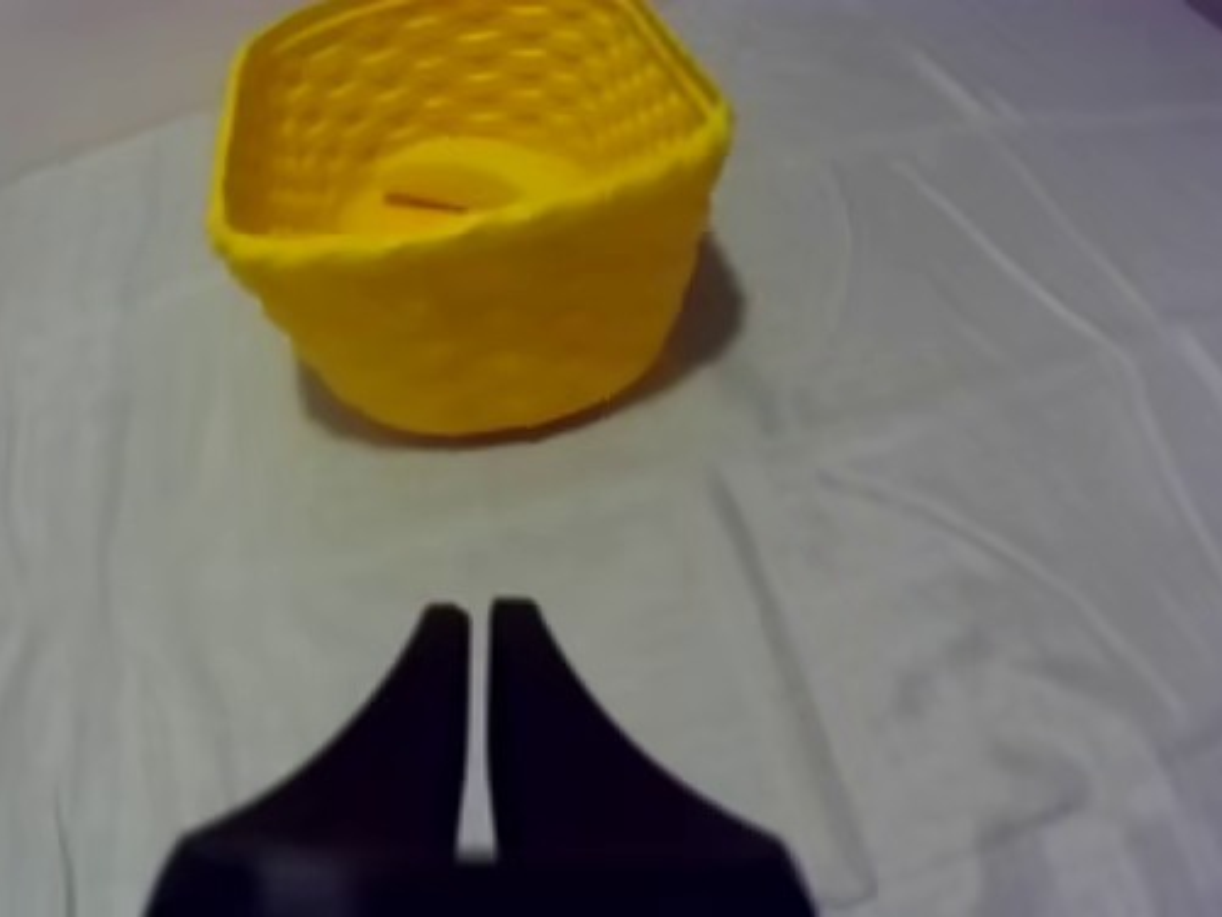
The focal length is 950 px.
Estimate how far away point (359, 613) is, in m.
0.315
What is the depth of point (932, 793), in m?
0.248
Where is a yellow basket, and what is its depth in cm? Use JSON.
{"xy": [486, 306], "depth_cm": 29.6}
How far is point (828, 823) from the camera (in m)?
0.247
